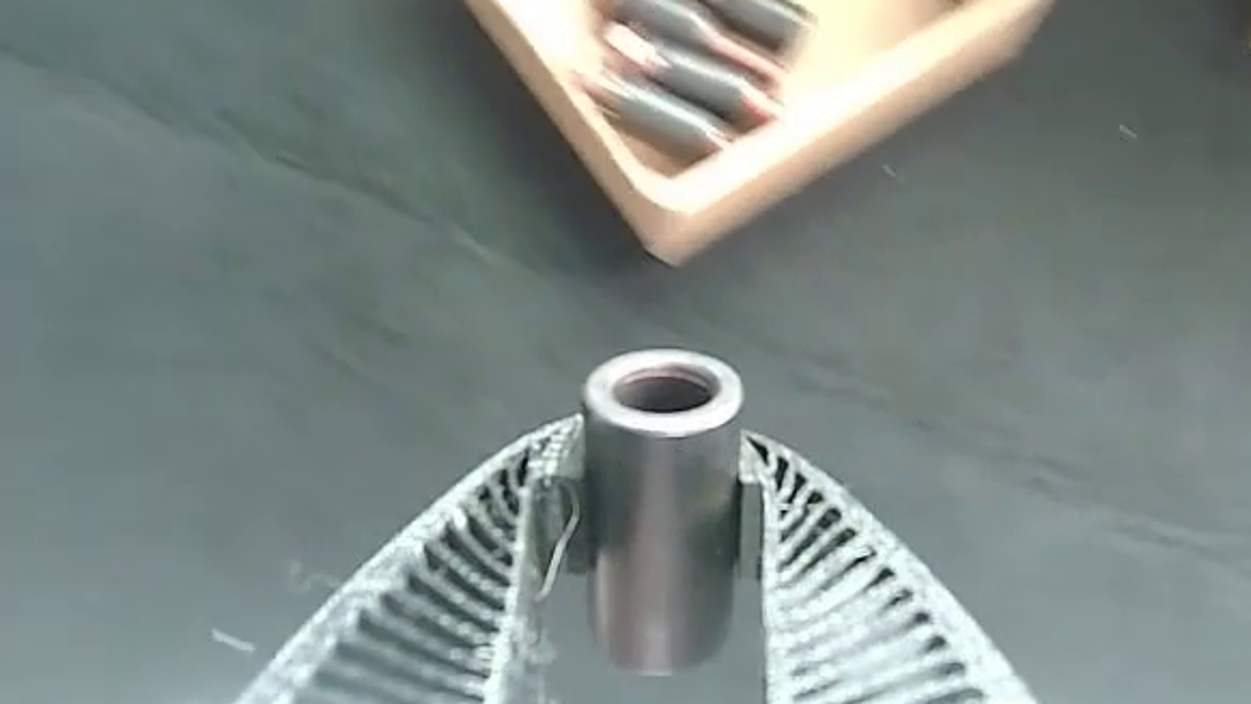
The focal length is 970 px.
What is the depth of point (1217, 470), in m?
0.325
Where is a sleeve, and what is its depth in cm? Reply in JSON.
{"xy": [662, 543], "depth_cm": 12.1}
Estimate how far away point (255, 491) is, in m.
0.304
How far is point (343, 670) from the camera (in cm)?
8.8
